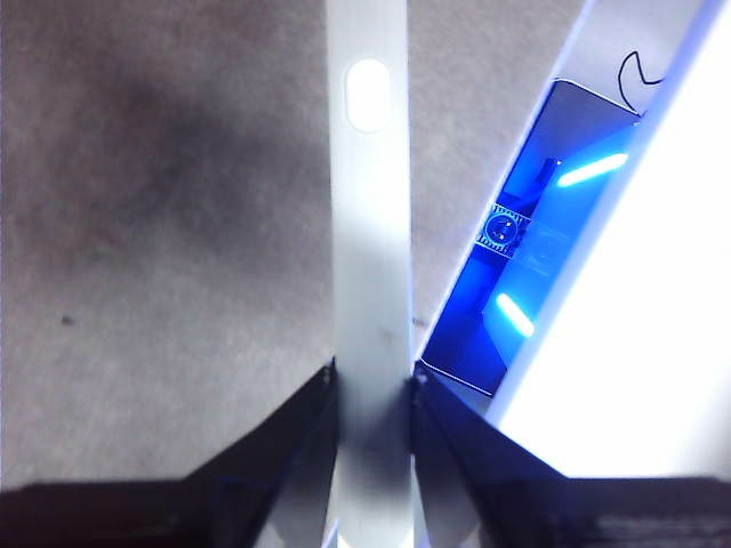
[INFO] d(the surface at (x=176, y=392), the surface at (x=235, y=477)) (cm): 17.9
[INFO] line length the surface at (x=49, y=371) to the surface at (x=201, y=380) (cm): 6.9
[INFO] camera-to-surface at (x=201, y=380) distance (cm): 24.0
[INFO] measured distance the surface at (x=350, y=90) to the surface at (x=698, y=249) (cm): 20.8
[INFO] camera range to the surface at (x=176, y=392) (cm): 24.1
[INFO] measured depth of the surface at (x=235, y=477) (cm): 7.8
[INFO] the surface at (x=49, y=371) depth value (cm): 23.9
